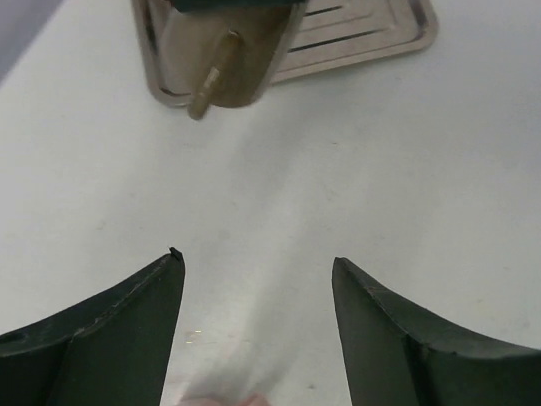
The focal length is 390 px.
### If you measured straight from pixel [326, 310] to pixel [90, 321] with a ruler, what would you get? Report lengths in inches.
Approximately 13 inches

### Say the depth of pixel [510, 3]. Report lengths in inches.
Approximately 19 inches

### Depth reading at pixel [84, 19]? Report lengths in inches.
Approximately 19 inches

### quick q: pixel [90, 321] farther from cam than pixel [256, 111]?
No

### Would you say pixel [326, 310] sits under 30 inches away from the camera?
Yes

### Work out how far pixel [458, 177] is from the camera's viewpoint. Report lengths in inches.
Approximately 17 inches

